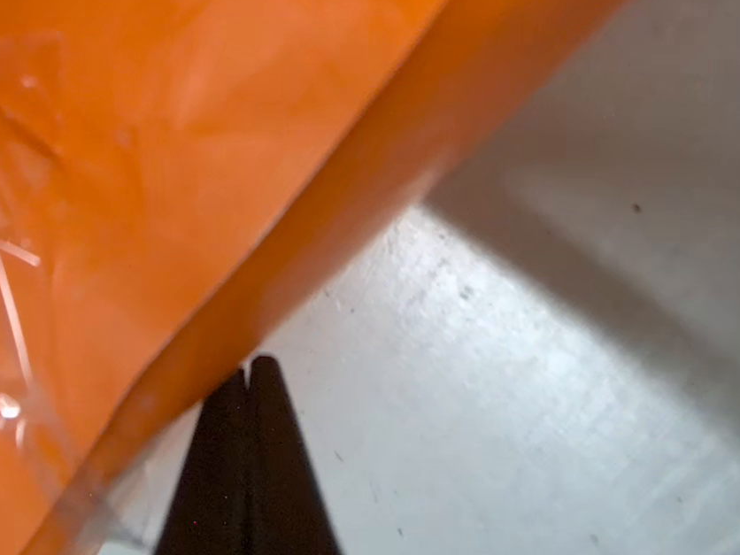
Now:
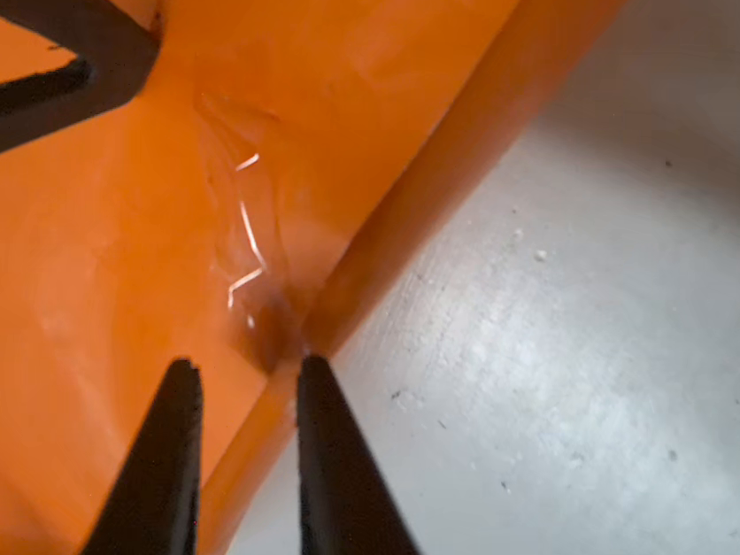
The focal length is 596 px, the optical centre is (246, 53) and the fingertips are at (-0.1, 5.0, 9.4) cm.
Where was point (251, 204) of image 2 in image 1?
[19, 291]
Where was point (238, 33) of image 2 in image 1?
[30, 23]
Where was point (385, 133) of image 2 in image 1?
[193, 225]
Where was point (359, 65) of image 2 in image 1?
[170, 107]
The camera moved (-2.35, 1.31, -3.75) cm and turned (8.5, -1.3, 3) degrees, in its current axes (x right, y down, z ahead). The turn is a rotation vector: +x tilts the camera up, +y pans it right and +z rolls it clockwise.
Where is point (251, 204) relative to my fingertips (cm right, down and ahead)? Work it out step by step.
In image 1: (19, 291)
Lens distortion: small
Without the rotation = (19, 291) rotated by (-8.5, 1.3, -3) degrees = (34, 411)
Shift in x = 34 - 251 = -217 px
Pixels from centre = 34 - 246 = -212 px
Depth = (focal length · move right - pixels from centre · move ahead) / shift = (596 · (-2.35) - (-212) · (-3.75)) / (-217) = (-1400.6 - 795) / (-217) = -2195.6 / (-217) = 10.1 cm
Right of the camera ≈ 0.1 cm
Down from the camera ≈ 2.4 cm
Offset = (right, down, depth) - fingertips = (0.1, 2.4, 10.1) - (-0.1, 5.0, 9.4) = (0.2, -2.6, 0.7) cm
Between the fingers? no
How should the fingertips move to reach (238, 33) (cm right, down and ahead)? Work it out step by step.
In image 1: (30, 23)
Lens distortion: small
Without the rotation = (30, 23) rotated by (-8.5, 1.3, -3) degrees = (45, 122)
Shift in x = 45 - 238 = -193 px
Pixels from centre = 45 - 246 = -201 px
Depth = (focal length · move right - pixels from centre · move ahead) / shift = (596 · (-2.35) - (-201) · (-3.75)) / (-193) = (-1400.6 - 753.75) / (-193) = -2154.35 / (-193) = 11.2 cm
Right of the camera = (x - centre x) · depth / focal length = (238 - 246) · 11.2 / 596 = -0.2 cm
Down from the camera = (y - centre y) · depth / focal length = (33 - 53) · 11.2 / 596 = -0.4 cm
Offset = (right, down, depth) - fingertips = (-0.2, -0.4, 11.2) - (-0.1, 5.0, 9.4) = (-0.1, -5.4, 1.8) cm
Between the fingers? no
